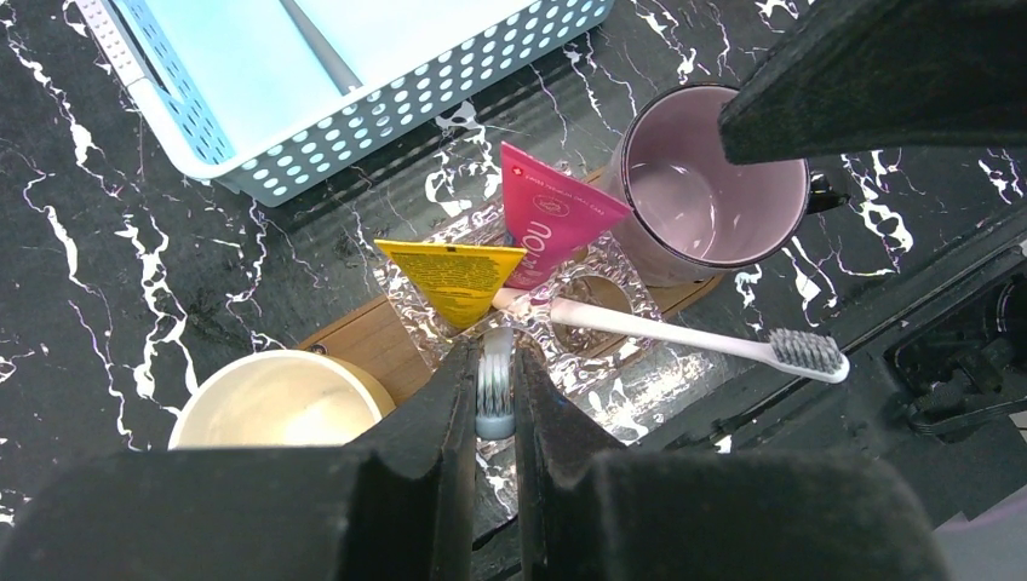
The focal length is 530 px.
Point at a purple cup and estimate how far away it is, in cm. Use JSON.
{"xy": [718, 211], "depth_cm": 31.1}
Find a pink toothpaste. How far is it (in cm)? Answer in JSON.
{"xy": [557, 211], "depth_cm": 18.3}
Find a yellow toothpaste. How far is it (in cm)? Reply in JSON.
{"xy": [458, 272], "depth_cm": 17.9}
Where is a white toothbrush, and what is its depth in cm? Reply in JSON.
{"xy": [803, 354], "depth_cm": 16.5}
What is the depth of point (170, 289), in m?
0.33
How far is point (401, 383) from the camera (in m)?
0.30
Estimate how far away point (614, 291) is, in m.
0.23
